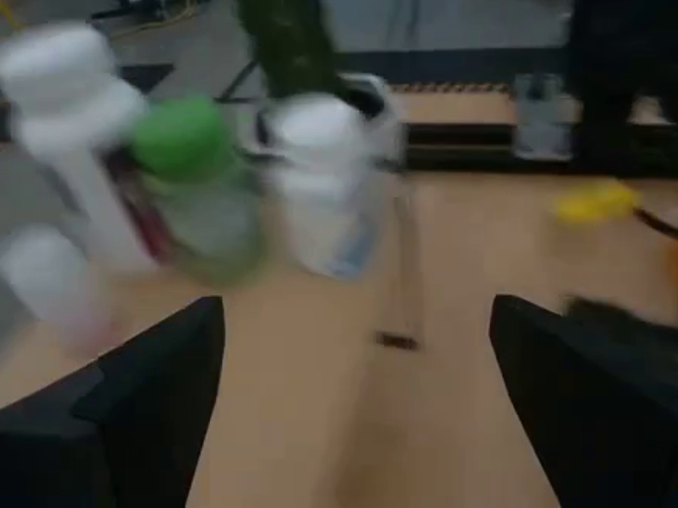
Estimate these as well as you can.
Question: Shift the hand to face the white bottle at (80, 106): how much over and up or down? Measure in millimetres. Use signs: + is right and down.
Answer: [-114, -32]

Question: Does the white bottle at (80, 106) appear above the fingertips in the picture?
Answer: yes

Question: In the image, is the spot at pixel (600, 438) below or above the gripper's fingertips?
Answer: below

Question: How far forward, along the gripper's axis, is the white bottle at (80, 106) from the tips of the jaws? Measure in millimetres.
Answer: 131

